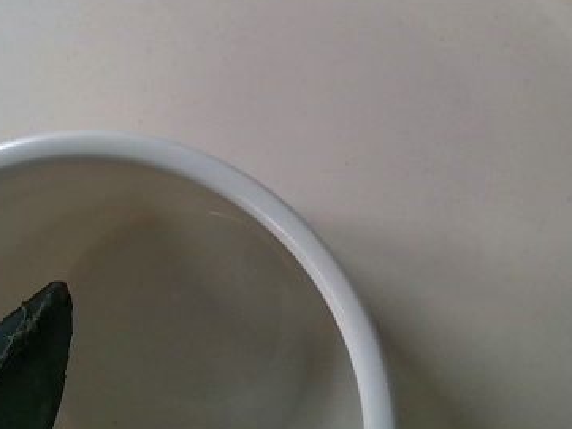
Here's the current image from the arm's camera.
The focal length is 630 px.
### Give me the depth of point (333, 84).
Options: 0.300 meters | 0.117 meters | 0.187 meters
0.187 meters

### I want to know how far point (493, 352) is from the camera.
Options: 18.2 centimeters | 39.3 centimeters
18.2 centimeters

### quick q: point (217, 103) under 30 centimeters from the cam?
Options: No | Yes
Yes

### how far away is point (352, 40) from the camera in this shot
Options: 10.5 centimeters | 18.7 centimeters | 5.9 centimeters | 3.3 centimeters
18.7 centimeters

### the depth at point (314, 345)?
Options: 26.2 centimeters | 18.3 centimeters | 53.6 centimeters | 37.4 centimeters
18.3 centimeters

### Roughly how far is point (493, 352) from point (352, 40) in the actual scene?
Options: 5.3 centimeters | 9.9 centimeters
9.9 centimeters

